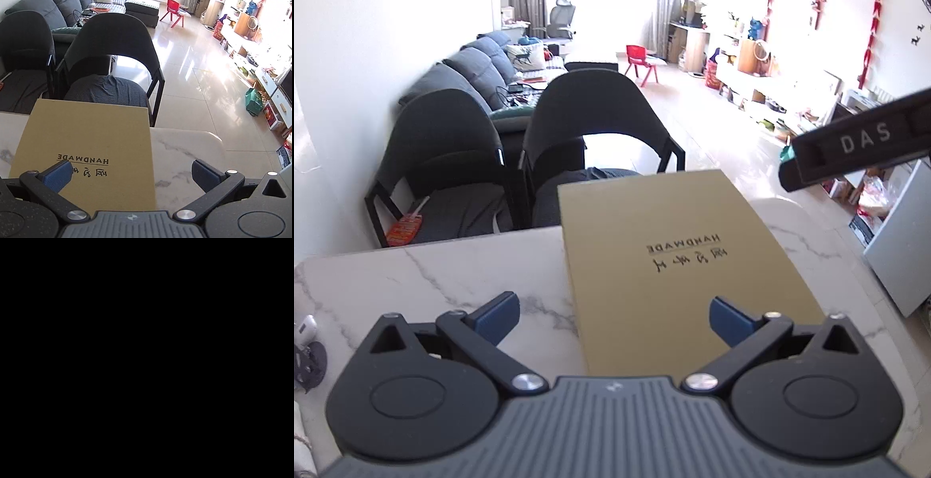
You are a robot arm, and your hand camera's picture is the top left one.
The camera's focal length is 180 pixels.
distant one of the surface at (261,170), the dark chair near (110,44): The surface at (261,170)
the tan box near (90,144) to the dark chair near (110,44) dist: 0.77 m
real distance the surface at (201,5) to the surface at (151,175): 4.67 m
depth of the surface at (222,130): 1.64 m
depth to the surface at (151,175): 0.30 m
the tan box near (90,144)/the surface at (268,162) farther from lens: The surface at (268,162)
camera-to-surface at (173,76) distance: 2.02 m
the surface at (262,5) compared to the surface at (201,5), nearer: The surface at (262,5)
